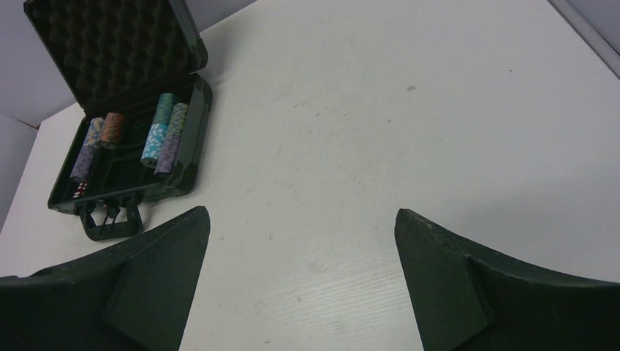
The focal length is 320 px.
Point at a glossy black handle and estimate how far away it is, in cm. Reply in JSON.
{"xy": [123, 229], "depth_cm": 50.4}
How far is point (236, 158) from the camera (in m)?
0.490
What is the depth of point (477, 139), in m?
0.343
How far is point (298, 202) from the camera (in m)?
0.407
